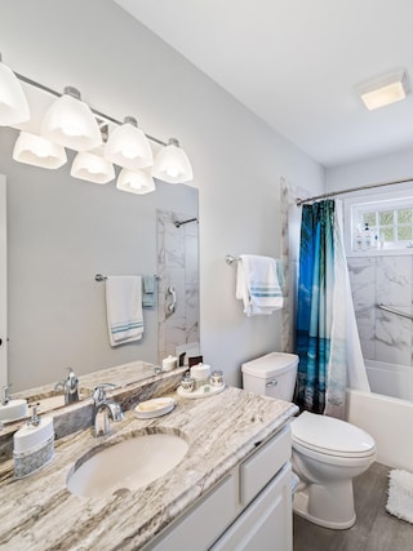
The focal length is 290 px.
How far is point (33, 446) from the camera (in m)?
0.76
